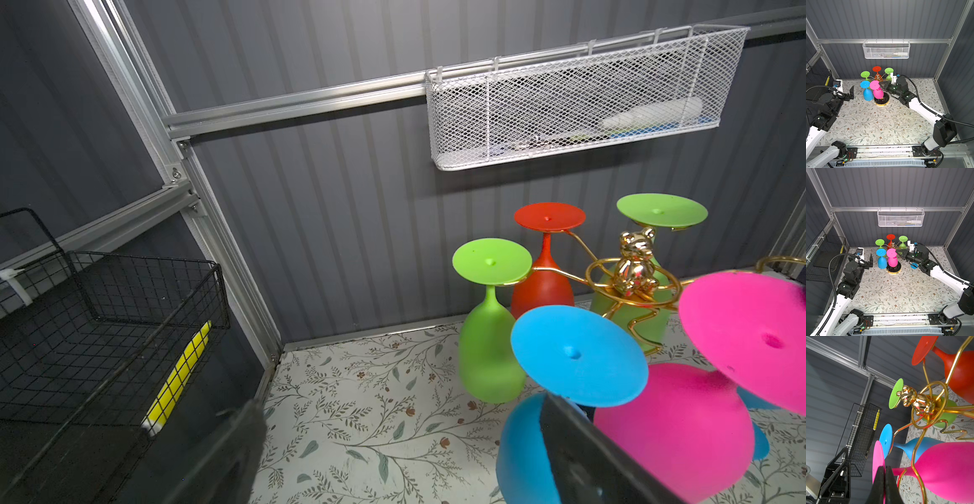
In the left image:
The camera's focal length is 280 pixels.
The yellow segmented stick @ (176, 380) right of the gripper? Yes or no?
no
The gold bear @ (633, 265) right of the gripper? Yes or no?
yes
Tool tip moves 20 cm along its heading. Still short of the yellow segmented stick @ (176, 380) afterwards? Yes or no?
no
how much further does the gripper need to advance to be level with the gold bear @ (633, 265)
5.5 in
